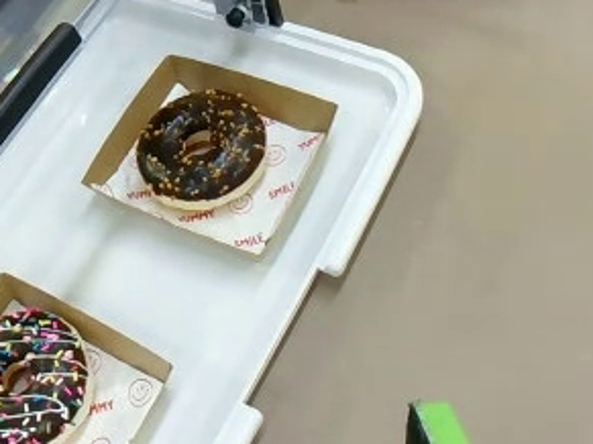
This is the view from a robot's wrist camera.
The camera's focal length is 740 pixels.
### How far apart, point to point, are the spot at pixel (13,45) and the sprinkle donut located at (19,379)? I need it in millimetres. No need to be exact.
202

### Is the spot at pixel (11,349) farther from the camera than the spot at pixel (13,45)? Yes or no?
Yes

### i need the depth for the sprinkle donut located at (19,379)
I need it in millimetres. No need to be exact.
423

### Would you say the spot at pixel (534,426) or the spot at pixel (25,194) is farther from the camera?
spot at pixel (25,194)

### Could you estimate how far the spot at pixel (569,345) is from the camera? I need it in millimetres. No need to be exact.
457

